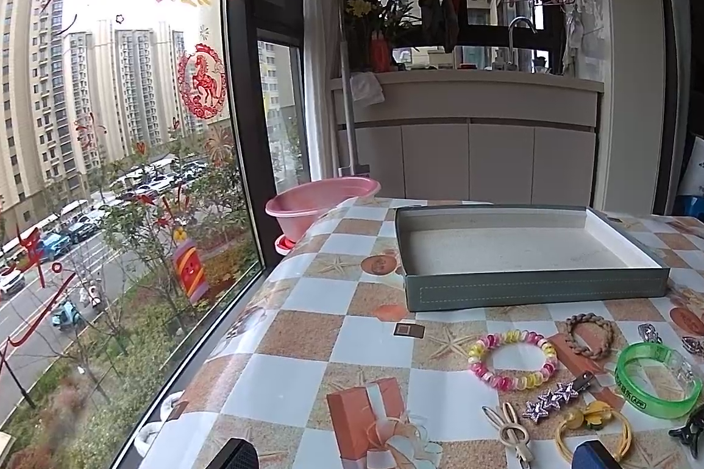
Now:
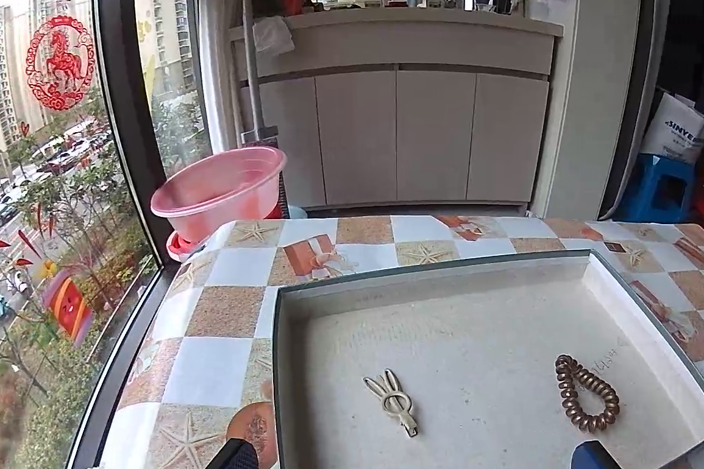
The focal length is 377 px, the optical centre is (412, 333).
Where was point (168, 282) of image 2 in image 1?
[270, 279]
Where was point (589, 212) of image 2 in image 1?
hidden
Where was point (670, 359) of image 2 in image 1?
[633, 252]
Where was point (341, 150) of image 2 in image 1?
[422, 190]
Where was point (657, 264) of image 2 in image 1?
[646, 229]
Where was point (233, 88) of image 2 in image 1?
[332, 130]
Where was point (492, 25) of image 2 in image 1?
[547, 84]
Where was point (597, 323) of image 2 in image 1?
[589, 243]
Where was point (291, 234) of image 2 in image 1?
[398, 204]
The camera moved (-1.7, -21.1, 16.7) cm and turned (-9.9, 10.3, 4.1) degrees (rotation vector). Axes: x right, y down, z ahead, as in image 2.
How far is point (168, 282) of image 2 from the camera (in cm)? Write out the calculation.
In image 1: (270, 279)
Lens distortion: too large to triangulate
Estimated depth ~ 96.4 cm
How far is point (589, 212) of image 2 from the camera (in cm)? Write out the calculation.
In image 1: hidden, so can't triangulate
Estimated depth ~ 142.3 cm
